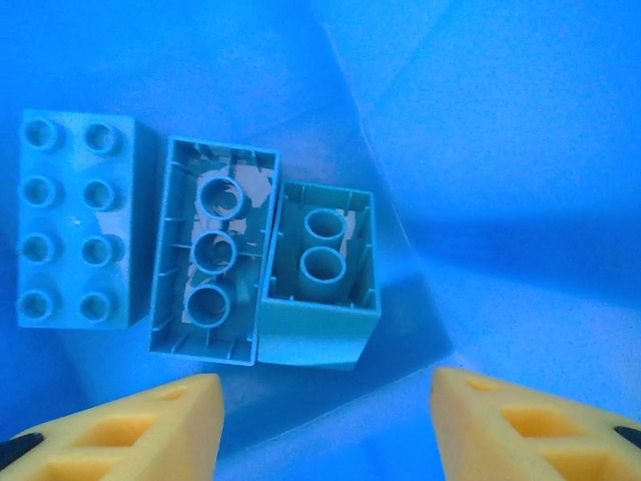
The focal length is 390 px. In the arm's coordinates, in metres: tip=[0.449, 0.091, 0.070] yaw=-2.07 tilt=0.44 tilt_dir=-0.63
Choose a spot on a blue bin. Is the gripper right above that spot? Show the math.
Blue bin: at (379, 92)
Where the gripper would land: (321, 360)
Error right in the picture ≈ 0.024 m
Error up in the picture ≈ 0.088 m
Picture right, in the arm's axes = (cos(yaw), sin(yaw)) = (cos(-2.07), sin(-2.07)) = (-0.479, -0.878)
Picture up, in the arm's axes = (-sin(yaw), cos(yaw)) = (0.878, -0.479)
Move = error right * picture right + error up * picture up = 0.024 * (-0.479, -0.878) + 0.088 * (0.878, -0.479) = (0.066, -0.063) m
New position = tip + move = (0.449, 0.091) + (0.066, -0.063) = (0.515, 0.028) m
Length of the move = sqrt(0.066^2 + (-0.063)^2) = 0.091 m
Lined up (within 0.02 m)? 0.091 >= 0.02, so no
